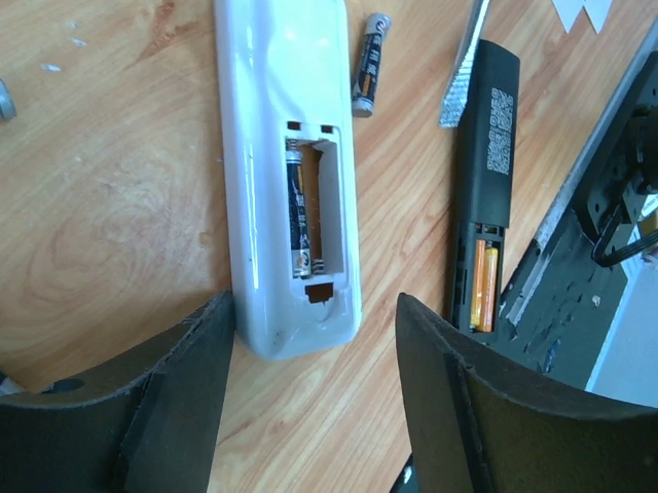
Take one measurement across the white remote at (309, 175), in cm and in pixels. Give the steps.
Real span ≈ 4.6 cm
Edge pixels: (225, 181), (355, 173)
Apparent span = √((355 − 225)² + (181 − 173)²) = 130 px
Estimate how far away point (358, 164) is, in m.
0.187
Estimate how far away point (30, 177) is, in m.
0.119
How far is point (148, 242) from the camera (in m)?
0.138
